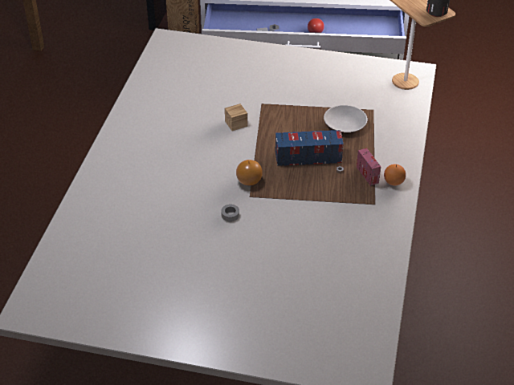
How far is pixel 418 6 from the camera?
2877mm

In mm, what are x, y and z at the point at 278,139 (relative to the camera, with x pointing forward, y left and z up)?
(2770, -64, 158)

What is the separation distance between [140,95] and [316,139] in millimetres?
647

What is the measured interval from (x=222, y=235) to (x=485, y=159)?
1574 mm

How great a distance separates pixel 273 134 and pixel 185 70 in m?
0.452

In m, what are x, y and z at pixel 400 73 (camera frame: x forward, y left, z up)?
(3.137, -0.486, 0.405)

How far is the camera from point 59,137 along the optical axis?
3836 millimetres

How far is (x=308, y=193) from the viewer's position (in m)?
2.708

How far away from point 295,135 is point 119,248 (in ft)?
2.096

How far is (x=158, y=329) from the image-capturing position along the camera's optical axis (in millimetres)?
2342

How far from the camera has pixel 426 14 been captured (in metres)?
2.847

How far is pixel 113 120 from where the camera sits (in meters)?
2.954

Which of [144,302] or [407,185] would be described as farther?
[407,185]

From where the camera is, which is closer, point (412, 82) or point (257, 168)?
point (257, 168)

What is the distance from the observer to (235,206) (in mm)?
2642

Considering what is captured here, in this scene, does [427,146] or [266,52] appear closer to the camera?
[266,52]

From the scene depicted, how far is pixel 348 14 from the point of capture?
12.460 feet
